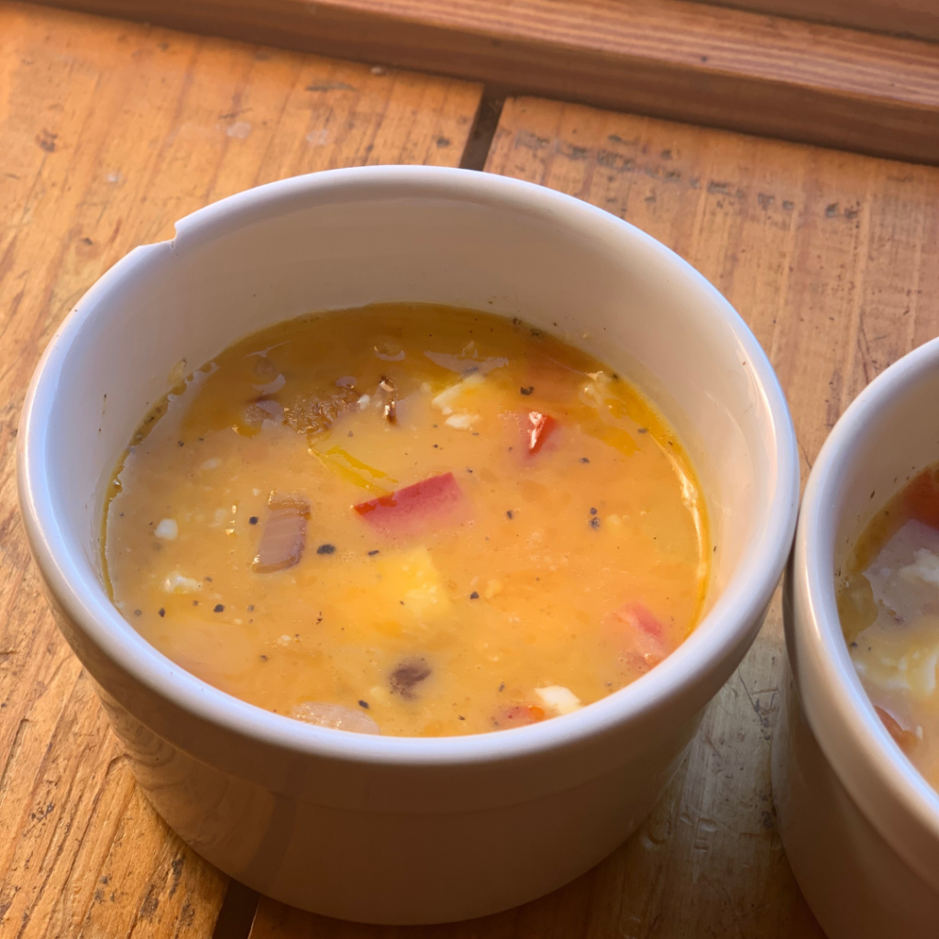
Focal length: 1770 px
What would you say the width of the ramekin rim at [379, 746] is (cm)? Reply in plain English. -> The span of the ramekin rim at [379, 746] from edge to edge is 8.9 cm.
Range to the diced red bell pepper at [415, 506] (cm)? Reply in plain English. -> In camera coordinates, the diced red bell pepper at [415, 506] has a depth of 24.3 cm.
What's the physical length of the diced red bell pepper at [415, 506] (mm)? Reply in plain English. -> Along its longest axis, the diced red bell pepper at [415, 506] measures 14 mm.
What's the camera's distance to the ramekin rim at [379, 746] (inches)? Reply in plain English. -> The estimated depth of the ramekin rim at [379, 746] from the camera is 7.6 in.
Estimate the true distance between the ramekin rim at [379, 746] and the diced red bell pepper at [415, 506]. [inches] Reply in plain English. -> From the ramekin rim at [379, 746] to the diced red bell pepper at [415, 506] it is 2.2 in.
